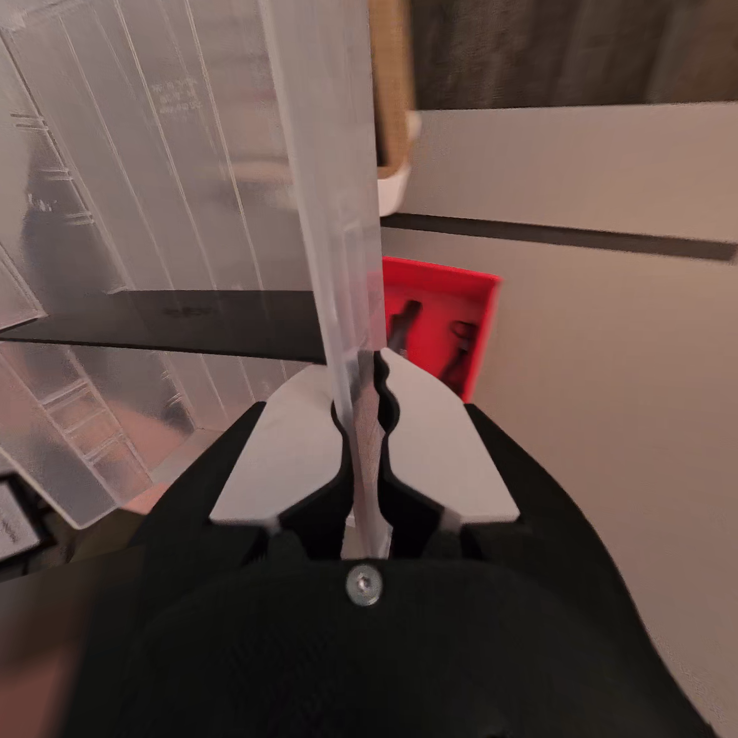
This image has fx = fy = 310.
* **camera depth of the spot at (695,482) (inches):** 14.9
* **the spot at (79,403) observed depth (inches):** 8.0
* **the spot at (88,447) depth beyond the spot at (2,283) (inches):** 1.8
* **viewer distance to the spot at (731,561) (inches):** 14.5
* **3D dist the spot at (708,196) to the spot at (79,403) (inches):** 25.9
* **the spot at (389,426) depth value (inches):** 4.0
* **viewer distance to the spot at (708,196) (inches):** 14.6
